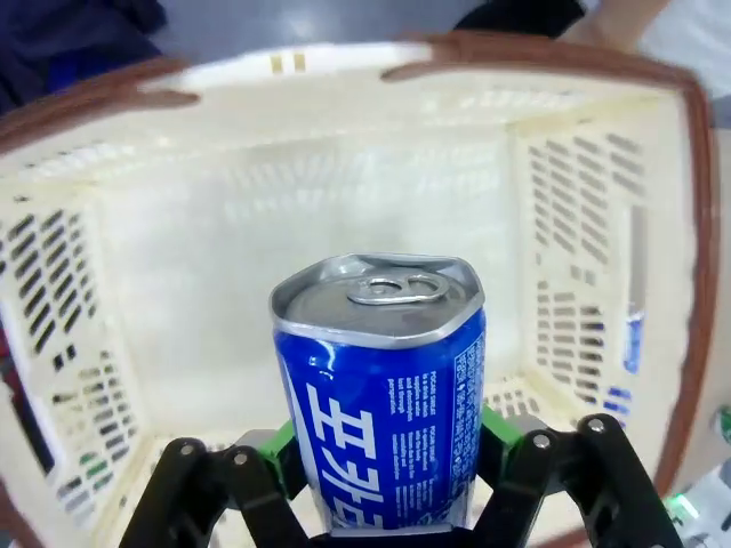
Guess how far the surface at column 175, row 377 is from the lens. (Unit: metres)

Around 0.334 metres.

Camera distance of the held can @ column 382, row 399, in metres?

The camera is 0.092 metres from the held can @ column 382, row 399.

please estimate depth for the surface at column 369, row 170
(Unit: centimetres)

Depth: 32.2 centimetres.

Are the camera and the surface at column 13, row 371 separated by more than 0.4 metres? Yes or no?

no

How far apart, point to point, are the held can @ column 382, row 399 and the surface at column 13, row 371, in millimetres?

approx 218 millimetres

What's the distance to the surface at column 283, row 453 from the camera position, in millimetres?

119 millimetres, roughly.

